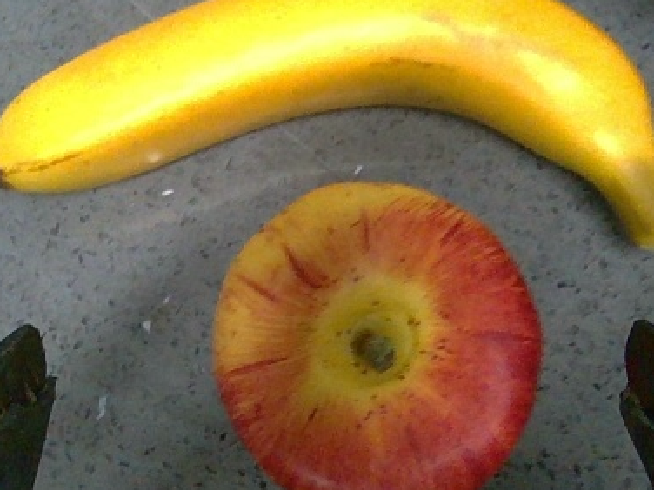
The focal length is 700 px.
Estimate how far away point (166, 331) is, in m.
0.195
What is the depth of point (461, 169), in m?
0.205
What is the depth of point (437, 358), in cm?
12.7
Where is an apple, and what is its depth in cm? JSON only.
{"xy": [376, 329], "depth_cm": 13.3}
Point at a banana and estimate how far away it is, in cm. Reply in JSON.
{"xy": [458, 39], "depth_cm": 18.3}
